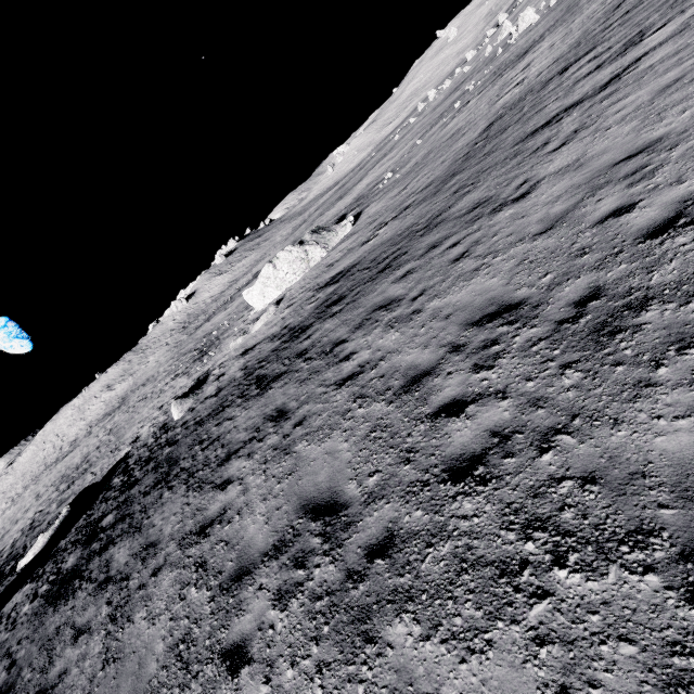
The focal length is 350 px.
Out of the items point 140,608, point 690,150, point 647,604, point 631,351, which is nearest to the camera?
point 647,604

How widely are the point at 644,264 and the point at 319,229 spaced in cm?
2458

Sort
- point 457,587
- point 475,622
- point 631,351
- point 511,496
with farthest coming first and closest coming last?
1. point 631,351
2. point 511,496
3. point 457,587
4. point 475,622

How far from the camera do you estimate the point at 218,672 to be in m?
4.27

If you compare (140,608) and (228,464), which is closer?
(140,608)

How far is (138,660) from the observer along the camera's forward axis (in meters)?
5.43

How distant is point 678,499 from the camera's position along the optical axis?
2.51 metres

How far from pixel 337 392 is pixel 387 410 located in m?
1.98

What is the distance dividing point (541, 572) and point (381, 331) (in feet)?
20.0

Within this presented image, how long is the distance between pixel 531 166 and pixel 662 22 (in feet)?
18.9

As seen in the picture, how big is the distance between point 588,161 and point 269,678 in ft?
33.7

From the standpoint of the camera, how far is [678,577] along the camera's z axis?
2.23 m

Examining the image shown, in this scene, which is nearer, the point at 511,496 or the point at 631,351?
the point at 511,496

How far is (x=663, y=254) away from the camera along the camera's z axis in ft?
13.9

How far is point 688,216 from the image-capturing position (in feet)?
14.5

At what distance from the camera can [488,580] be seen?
9.75ft

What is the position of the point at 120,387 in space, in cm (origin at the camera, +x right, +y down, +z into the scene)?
(-4160, 748, 6384)

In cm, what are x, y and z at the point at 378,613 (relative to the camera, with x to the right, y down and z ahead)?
(32, 263, 343)

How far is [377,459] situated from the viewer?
5148 millimetres

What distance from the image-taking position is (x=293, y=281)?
2412cm

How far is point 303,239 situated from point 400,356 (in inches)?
815

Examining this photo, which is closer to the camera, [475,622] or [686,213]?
[475,622]

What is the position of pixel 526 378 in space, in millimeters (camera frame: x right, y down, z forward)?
(2234, 398, 4320)
